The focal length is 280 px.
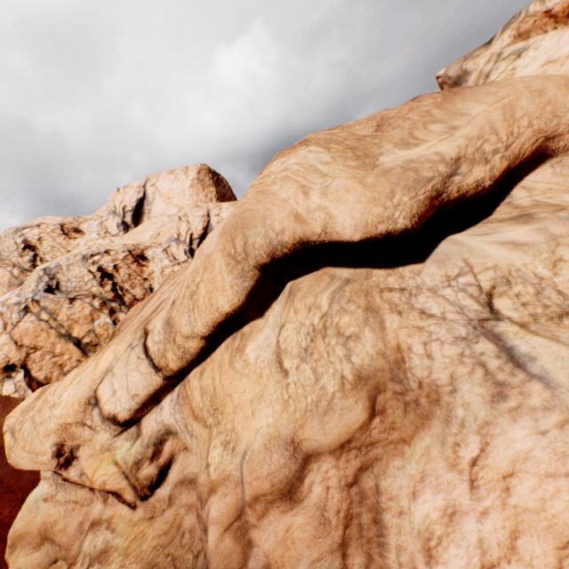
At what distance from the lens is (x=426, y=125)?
686cm

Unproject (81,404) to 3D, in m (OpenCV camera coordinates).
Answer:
(-6.04, 3.58, 8.46)

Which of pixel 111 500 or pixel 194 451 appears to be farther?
pixel 111 500

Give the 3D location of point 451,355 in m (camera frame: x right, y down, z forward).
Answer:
(3.12, 1.32, 5.33)

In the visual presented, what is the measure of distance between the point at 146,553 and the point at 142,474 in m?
2.28

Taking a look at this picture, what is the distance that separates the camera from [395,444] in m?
5.12

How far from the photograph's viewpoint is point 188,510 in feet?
25.7

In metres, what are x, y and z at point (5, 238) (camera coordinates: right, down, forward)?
(-65.95, -10.83, 67.31)

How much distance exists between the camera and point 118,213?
243 feet

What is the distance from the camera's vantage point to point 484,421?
13.4ft

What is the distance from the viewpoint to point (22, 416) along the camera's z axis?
9.15 m

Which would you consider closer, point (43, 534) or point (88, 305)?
point (43, 534)

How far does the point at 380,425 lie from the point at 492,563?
2.17 m

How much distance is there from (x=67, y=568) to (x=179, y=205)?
69.6 metres

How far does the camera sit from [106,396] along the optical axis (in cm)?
836

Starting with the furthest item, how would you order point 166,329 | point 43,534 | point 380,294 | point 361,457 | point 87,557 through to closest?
point 43,534 > point 87,557 > point 166,329 > point 380,294 > point 361,457

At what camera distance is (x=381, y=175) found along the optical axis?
6.21m

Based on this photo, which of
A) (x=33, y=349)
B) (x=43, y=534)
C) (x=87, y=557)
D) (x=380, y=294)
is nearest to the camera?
(x=380, y=294)

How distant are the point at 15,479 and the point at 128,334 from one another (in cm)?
1276

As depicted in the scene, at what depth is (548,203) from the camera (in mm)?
6039

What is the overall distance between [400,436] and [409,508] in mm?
1034

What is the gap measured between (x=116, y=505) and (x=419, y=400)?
9.76 m

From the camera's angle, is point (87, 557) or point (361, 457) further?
point (87, 557)
